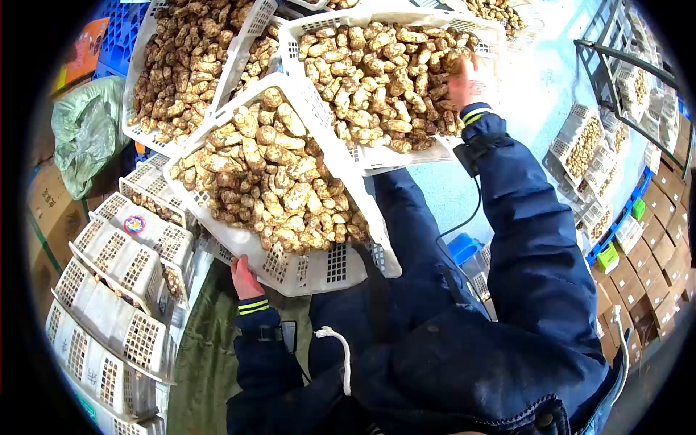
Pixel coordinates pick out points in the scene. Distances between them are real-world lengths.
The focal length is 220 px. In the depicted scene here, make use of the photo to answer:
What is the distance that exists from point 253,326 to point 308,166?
1.050ft

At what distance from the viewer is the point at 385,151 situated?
0.51m

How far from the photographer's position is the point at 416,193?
2.484ft

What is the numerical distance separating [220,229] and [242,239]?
0.07 meters

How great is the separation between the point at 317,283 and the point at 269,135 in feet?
1.36

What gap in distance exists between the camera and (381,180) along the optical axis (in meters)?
0.87

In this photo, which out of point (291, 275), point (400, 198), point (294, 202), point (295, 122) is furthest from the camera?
point (400, 198)

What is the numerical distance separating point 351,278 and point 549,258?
1.450 ft

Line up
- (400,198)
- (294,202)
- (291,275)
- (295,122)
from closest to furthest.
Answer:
1. (295,122)
2. (294,202)
3. (291,275)
4. (400,198)

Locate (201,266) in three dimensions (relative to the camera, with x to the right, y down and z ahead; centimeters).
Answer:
(-105.6, 31.7, 114.0)

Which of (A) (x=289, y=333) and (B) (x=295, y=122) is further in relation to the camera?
(A) (x=289, y=333)

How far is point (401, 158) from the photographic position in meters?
0.50

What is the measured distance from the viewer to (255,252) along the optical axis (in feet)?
1.68

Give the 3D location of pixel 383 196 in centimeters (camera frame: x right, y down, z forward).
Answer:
(6.6, -7.6, 79.2)

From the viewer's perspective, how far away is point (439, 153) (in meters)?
0.49

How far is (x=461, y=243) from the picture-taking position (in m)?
1.41

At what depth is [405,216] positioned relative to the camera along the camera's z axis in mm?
667

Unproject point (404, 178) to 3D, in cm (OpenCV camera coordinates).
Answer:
(15.1, -14.6, 82.0)

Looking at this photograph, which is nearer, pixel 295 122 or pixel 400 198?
pixel 295 122

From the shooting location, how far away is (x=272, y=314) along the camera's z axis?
39.6 centimetres

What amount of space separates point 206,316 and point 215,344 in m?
0.18

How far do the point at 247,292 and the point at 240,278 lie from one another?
36mm
